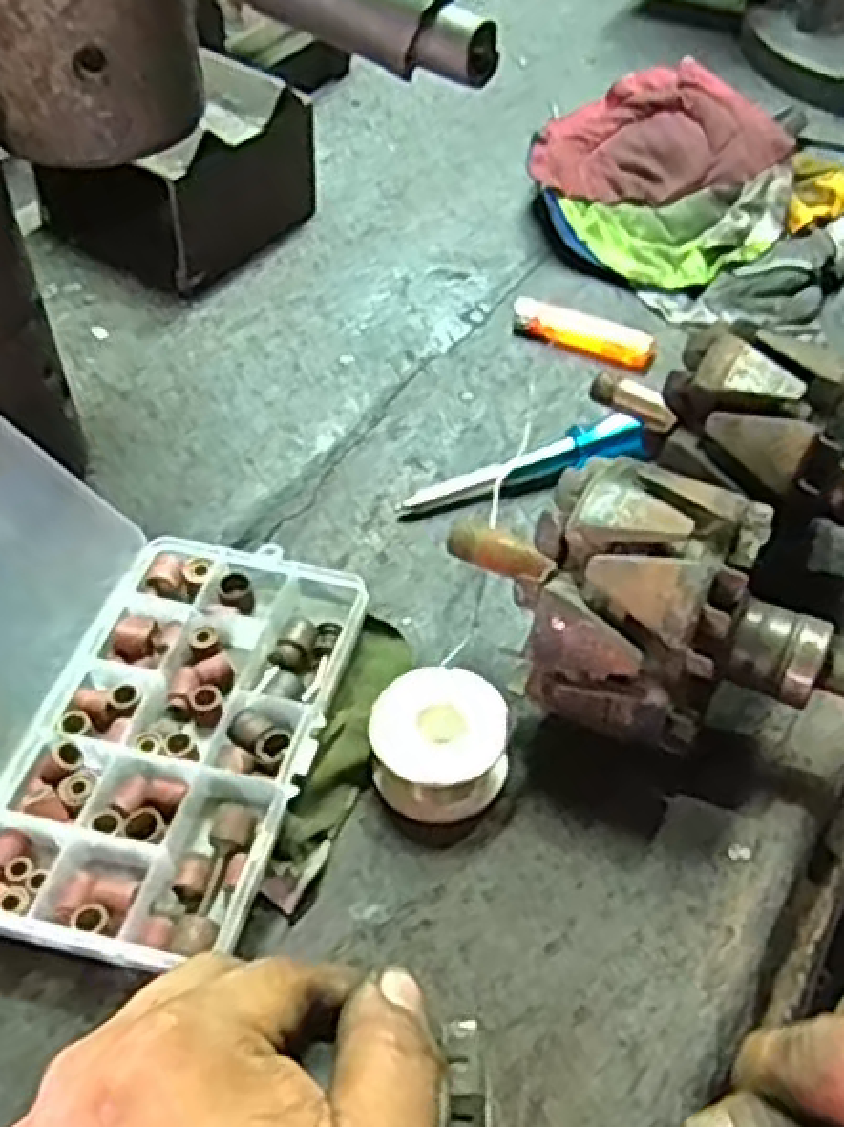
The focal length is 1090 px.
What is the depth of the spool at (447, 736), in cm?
43.1
